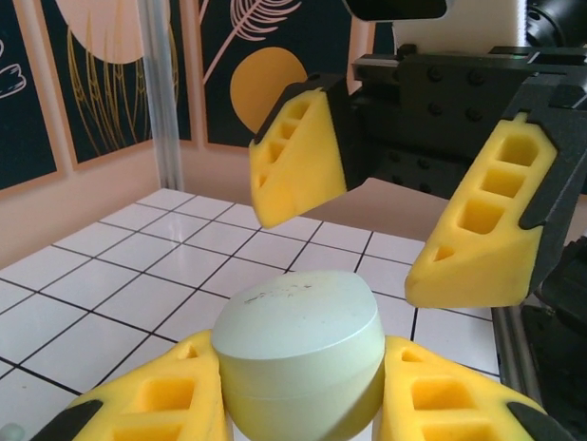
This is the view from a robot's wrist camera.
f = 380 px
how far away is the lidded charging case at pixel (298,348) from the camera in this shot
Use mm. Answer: Approx. 70mm
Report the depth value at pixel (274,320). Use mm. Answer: Approx. 80mm
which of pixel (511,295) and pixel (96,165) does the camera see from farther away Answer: Pixel (96,165)
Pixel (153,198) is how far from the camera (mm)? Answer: Approx. 827mm
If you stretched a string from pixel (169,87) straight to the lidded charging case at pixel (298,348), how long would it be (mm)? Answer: Approx. 856mm
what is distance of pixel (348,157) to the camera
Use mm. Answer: Approx. 194mm
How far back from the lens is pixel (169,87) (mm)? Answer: Approx. 819mm
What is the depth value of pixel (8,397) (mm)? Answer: Approx. 371mm
